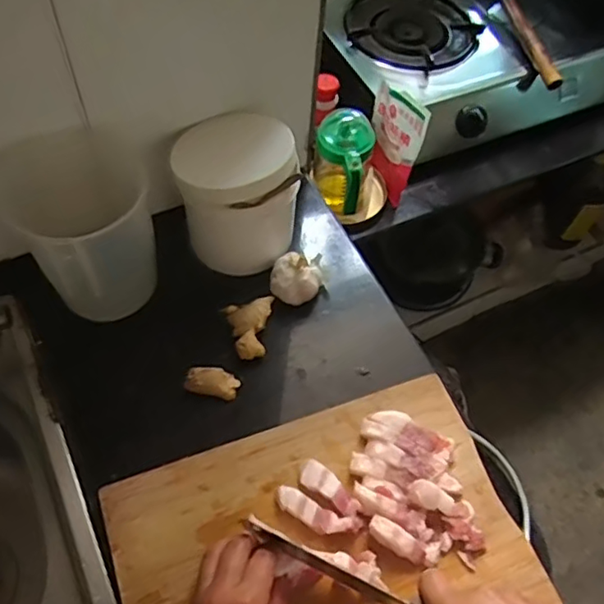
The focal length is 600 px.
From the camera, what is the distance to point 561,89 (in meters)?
1.012

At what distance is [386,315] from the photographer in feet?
2.157

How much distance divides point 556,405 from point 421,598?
121.4 cm

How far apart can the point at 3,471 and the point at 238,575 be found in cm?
41.3

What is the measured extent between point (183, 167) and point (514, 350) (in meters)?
1.208

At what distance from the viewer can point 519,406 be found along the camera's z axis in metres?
1.454

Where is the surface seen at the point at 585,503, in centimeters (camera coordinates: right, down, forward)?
(64.7, 46.0, 136.4)

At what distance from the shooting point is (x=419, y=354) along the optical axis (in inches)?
25.06

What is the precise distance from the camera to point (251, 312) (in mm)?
622

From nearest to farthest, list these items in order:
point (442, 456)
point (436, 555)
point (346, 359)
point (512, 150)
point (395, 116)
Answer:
point (436, 555) → point (442, 456) → point (346, 359) → point (395, 116) → point (512, 150)

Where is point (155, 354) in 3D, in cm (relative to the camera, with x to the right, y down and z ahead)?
(-15.2, 5.4, 62.0)

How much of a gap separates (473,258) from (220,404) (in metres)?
1.051

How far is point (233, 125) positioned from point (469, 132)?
0.486 metres

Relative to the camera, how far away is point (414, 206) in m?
0.954

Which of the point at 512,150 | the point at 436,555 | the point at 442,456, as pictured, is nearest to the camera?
the point at 436,555

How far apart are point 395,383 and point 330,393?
0.069 meters

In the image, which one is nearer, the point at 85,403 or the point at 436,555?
the point at 436,555

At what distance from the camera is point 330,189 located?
0.898 metres

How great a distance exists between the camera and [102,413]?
581 mm

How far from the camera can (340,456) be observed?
56.0cm

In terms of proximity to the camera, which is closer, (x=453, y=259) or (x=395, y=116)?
(x=395, y=116)

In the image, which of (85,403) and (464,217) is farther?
(464,217)

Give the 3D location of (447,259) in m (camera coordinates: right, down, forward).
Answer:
(0.355, -0.103, 1.458)
